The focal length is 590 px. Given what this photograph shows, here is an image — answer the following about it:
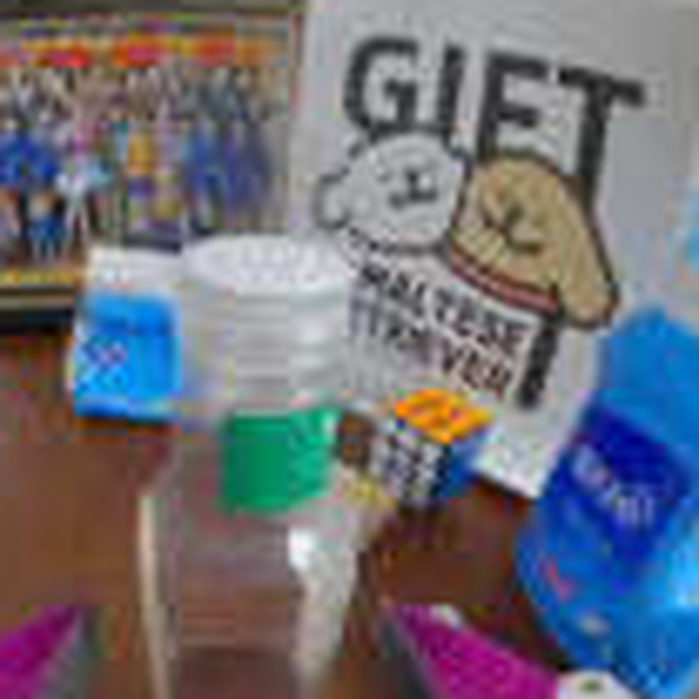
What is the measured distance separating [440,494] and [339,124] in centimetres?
26.8

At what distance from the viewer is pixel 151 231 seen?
525 millimetres

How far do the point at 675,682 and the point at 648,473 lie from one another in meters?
0.112

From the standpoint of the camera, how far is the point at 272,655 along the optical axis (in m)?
0.152

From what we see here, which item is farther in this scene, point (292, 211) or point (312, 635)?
point (292, 211)

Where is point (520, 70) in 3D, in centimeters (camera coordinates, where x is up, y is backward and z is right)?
(16.7, -31.7, 11.0)

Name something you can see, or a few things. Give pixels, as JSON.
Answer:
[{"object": "clear plastic bottle", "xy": [252, 500]}]

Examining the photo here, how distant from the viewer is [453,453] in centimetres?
35.7

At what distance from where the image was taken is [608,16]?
10.49 inches

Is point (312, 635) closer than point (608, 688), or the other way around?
point (608, 688)

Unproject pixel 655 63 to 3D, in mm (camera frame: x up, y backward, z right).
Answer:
(155, -258, 176)

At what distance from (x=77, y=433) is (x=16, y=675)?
322 millimetres

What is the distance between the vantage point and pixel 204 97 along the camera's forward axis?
1.670 feet

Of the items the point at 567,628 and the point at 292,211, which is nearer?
the point at 567,628

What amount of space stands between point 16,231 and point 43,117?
11.3 cm

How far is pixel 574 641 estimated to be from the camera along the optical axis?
0.860ft

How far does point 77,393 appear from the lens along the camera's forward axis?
0.382m

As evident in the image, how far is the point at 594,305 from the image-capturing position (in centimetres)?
32.7
